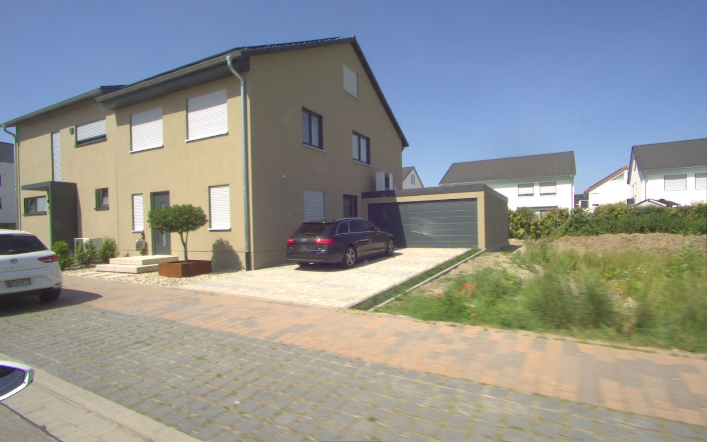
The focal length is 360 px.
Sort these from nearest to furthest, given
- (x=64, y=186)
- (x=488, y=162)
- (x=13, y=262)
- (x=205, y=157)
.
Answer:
(x=13, y=262)
(x=205, y=157)
(x=64, y=186)
(x=488, y=162)

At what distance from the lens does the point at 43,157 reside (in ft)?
55.5

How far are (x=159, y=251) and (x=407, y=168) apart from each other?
43.4 metres

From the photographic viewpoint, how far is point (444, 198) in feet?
50.3

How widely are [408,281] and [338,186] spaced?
7868 millimetres

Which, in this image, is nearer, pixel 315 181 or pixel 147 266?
pixel 147 266

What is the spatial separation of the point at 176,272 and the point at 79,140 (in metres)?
10.3

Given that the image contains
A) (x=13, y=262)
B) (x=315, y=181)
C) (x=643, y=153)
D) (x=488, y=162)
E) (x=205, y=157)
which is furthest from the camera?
(x=488, y=162)

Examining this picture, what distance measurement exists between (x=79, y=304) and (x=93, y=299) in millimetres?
386

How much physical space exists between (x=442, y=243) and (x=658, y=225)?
17.5 meters

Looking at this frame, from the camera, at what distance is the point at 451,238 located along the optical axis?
50.1ft

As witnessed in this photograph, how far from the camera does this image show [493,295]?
6306 mm

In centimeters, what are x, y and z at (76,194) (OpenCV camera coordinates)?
(-1180, -135, 1534)

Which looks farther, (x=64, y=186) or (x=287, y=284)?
(x=64, y=186)

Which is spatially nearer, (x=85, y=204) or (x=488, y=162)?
(x=85, y=204)

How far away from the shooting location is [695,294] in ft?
14.5

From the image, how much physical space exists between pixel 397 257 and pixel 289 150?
521 cm

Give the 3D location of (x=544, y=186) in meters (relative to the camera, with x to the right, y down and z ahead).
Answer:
(20.42, -4.22, 38.77)

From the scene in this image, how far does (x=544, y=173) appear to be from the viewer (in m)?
39.0

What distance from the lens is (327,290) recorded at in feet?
25.2

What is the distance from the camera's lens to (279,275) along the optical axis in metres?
9.77

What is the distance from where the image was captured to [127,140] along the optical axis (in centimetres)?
1374

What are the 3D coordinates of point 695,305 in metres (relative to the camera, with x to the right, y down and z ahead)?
(4.15, 0.91, 4.39)
